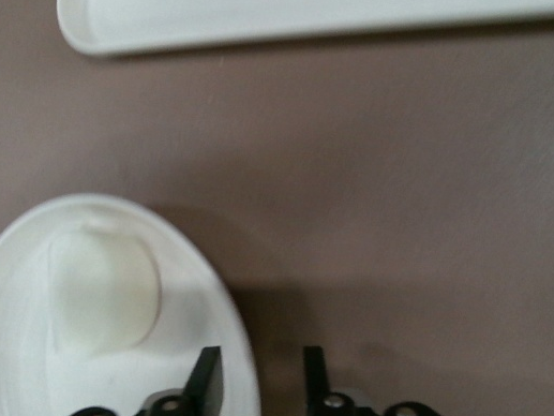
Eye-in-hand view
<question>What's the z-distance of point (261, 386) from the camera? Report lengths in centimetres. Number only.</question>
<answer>19.4</answer>
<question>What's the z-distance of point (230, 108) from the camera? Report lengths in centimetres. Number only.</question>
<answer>21.0</answer>
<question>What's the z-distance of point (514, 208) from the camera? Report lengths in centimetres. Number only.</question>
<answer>16.0</answer>
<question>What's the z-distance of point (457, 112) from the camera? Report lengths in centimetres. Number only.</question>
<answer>17.1</answer>
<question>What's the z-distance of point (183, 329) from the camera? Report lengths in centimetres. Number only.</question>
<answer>20.2</answer>
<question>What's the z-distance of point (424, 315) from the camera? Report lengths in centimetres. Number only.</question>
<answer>17.0</answer>
